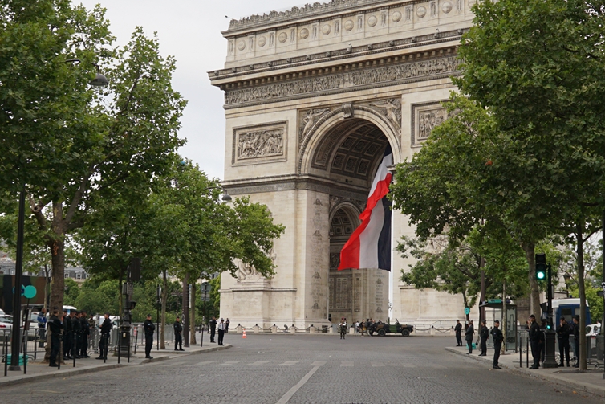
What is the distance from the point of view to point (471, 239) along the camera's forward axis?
38.4 metres

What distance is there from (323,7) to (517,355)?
33323 millimetres

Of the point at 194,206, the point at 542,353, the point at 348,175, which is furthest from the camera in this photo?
the point at 348,175

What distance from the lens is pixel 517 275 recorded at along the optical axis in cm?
5203

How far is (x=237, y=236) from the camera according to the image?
62.9m

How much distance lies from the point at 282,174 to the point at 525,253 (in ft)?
104

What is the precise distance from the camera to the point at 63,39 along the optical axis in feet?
83.2

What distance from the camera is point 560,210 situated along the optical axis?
24083mm

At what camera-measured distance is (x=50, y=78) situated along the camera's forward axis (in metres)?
21.8

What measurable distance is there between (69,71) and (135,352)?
1941cm

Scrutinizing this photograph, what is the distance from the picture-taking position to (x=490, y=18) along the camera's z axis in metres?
25.1

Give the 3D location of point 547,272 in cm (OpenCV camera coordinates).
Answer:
(681, 195, 2915)

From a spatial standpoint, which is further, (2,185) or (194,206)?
(194,206)

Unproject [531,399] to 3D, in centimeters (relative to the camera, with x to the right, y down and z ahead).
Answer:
(400, 343, 1845)

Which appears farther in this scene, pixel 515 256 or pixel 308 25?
pixel 308 25

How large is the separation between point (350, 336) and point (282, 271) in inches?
292

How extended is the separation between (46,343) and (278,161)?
34.2m

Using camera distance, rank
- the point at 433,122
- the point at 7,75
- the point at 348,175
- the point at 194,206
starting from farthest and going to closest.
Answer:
the point at 348,175
the point at 433,122
the point at 194,206
the point at 7,75

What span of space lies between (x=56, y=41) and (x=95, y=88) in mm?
9996

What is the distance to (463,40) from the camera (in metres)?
27.6

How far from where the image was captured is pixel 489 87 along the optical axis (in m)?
22.3

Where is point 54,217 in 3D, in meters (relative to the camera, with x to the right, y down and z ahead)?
(-8.01, 0.46, 34.64)
